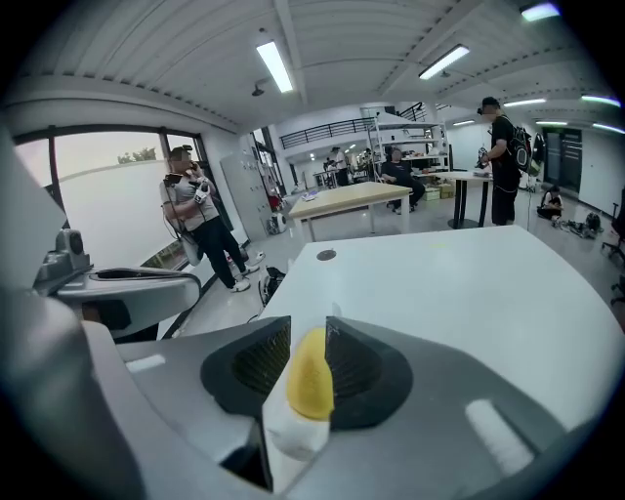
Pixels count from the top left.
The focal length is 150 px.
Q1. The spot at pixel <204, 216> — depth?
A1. 113.1 centimeters

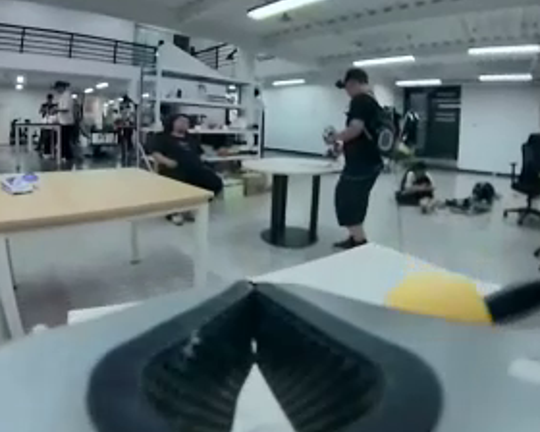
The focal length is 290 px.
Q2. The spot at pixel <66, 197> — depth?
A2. 106.1 centimeters

